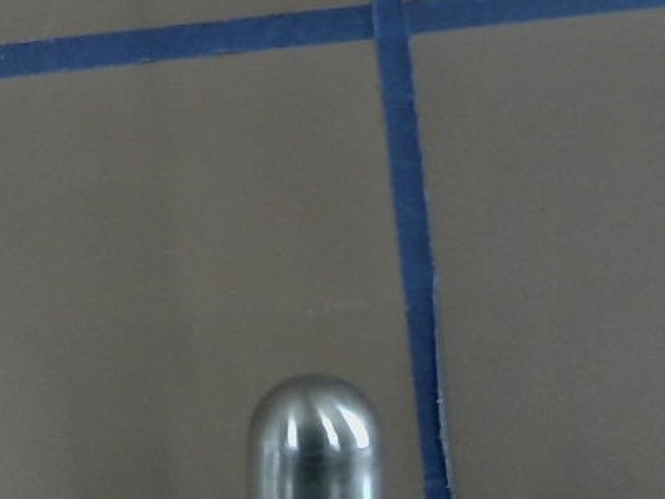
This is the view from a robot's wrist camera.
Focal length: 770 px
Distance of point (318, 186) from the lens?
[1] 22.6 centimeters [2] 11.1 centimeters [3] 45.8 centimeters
[1]
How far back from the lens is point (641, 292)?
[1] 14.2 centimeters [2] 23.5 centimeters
[2]
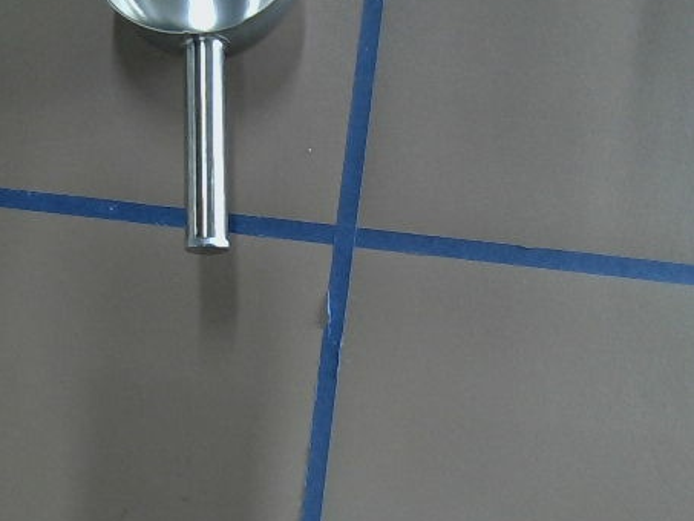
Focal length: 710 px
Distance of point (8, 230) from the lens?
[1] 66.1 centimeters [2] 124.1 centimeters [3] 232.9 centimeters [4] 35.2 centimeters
[4]
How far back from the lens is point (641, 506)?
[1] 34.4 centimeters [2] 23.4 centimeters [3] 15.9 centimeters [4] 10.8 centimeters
[1]
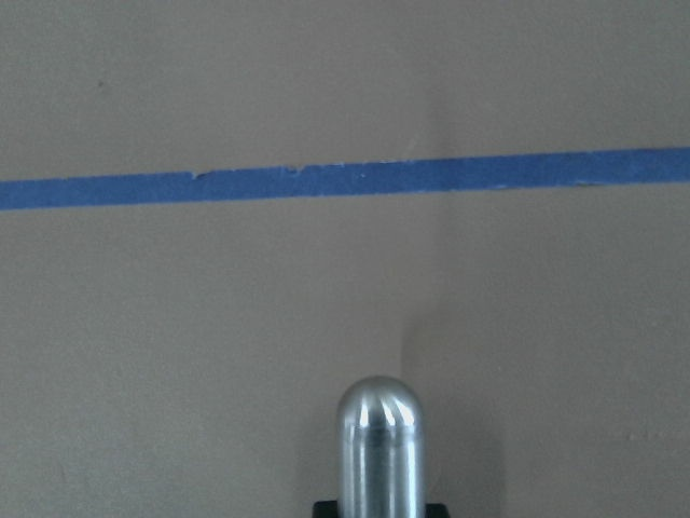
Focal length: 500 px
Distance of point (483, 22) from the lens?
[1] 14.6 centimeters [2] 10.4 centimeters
[1]
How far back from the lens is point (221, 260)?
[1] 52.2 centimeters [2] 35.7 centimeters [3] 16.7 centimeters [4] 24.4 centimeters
[3]
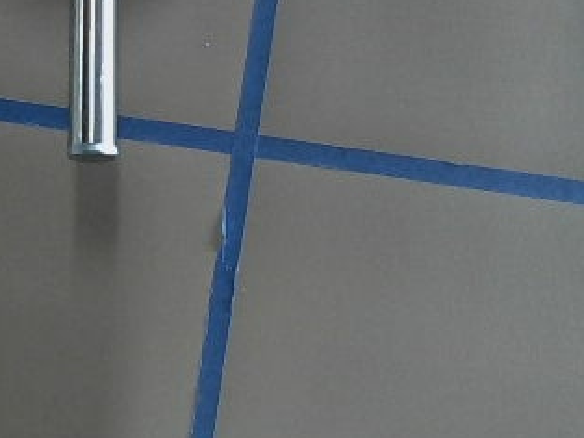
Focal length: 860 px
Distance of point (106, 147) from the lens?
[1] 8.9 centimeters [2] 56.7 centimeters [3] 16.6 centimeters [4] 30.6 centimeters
[4]
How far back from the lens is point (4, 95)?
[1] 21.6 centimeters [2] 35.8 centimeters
[2]
